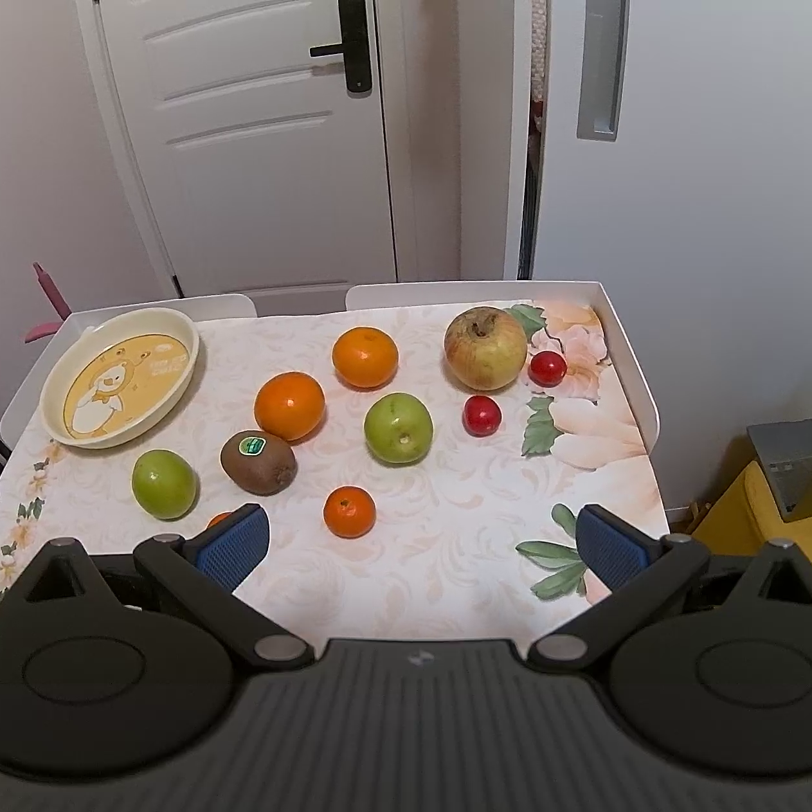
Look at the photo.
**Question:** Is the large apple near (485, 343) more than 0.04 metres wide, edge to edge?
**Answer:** Yes.

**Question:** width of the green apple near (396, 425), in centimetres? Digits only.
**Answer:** 5.2

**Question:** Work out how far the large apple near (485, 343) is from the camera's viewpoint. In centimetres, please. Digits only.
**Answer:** 39.3

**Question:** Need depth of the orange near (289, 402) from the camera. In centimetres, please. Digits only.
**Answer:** 37.5

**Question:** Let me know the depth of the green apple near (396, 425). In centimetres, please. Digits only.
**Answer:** 35.6

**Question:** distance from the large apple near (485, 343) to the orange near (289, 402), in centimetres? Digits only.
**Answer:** 16.7

